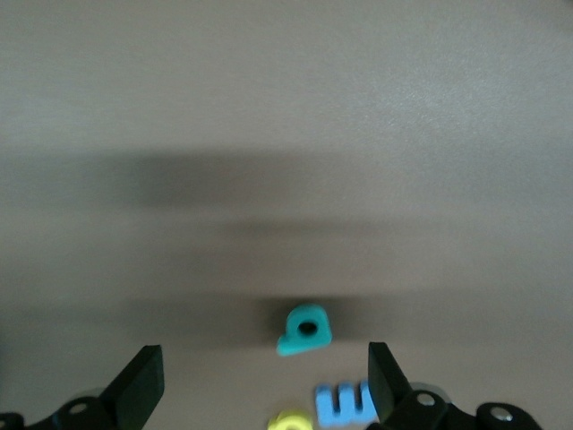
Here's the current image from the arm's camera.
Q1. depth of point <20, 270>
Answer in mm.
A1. 202 millimeters.

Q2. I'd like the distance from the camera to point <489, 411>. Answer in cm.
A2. 9.7 centimeters.

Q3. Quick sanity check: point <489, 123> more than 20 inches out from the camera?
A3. No.

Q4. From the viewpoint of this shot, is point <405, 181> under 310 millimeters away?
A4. Yes.

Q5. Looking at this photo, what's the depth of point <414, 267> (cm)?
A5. 19.9 centimeters.

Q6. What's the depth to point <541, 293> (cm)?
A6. 20.2 centimeters.

